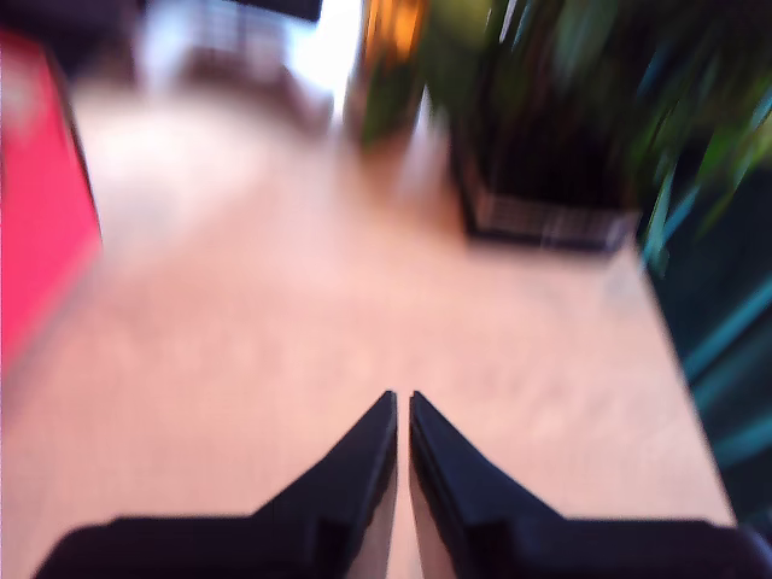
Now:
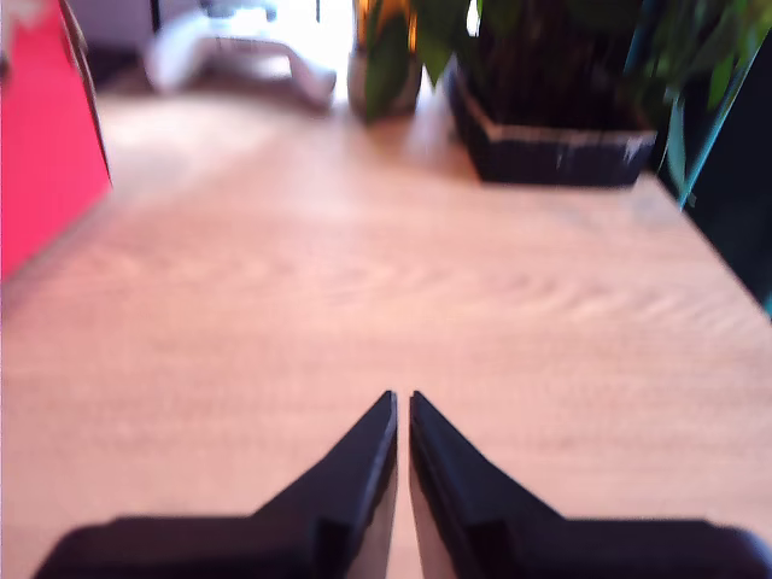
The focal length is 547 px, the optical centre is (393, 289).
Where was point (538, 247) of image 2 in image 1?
[512, 332]
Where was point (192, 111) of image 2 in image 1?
[182, 120]
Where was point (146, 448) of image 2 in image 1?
hidden
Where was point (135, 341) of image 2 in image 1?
[130, 439]
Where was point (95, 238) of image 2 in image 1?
[88, 302]
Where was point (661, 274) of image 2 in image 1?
[618, 372]
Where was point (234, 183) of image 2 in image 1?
[225, 231]
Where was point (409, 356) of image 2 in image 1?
hidden
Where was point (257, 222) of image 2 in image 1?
[247, 286]
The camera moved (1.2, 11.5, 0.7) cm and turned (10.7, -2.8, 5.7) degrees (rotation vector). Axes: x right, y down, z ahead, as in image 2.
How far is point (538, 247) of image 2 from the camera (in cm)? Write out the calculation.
In image 1: (512, 332)
Lens distortion: small
With the camera's turn undone = (512, 332) rotated by (-10.7, 2.8, -5.7) degrees = (554, 424)
Parallax in y = 424 − 247 = 177 px
Pixels from centre = 424 − 289 = 135 px
Depth = (focal length × move down − pixels from centre × move ahead) ÷ parallax = (547 × 11.5 − 135 × 0.7) ÷ 177 = (6290.5 − 94.5) ÷ 177 = 6196 ÷ 177 = 35.0 cm
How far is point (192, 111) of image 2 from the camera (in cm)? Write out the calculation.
In image 1: (182, 120)
Lens distortion: small
With the camera's turn undone = (182, 120) rotated by (-10.7, 2.8, -5.7) degrees = (209, 248)
Parallax in y = 248 − 111 = 137 px
Pixels from centre = 248 − 289 = -41 px
Depth = (focal length × move down − pixels from centre × move ahead) ÷ parallax = (547 × 11.5 − (-41) × 0.7) ÷ 137 = (6290.5 − (-28.7)) ÷ 137 = 6319.2 ÷ 137 = 46.1 cm
